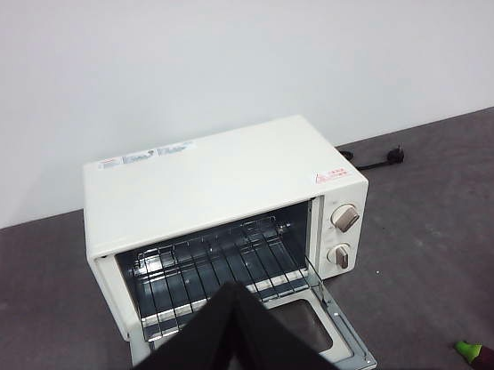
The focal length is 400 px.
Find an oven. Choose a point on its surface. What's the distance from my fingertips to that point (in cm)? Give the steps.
Where the fingertips would meet: pixel (236, 311), depth ≈ 12.3 cm
Oven: pixel (218, 190), depth ≈ 52.6 cm
Forward = object depth - fingertip depth = 52.6 - 12.3 = 40.3 cm
Right of the fingertips ≈ -2.0 cm
Down from the fingertips ≈ -6.1 cm
Total distance = √(forward² + right² + down²) = √(40.3² + (-2.0)² + (-6.1)²) = 40.8 cm
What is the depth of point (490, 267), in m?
0.654
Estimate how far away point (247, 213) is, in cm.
49.0
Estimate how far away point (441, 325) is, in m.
0.583
